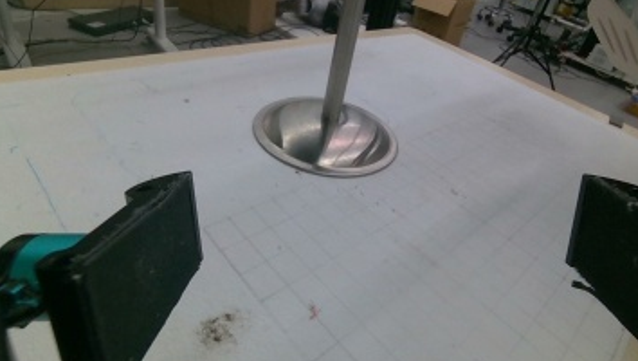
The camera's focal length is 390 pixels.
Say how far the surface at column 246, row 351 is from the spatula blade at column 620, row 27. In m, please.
0.428 m.
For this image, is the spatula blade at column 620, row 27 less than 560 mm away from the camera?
Yes.
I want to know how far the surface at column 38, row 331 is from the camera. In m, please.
0.210 m.
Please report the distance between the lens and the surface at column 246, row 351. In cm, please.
21.6 cm.
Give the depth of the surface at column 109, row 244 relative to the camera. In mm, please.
62 mm.
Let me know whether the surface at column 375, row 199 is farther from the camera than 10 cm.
Yes.
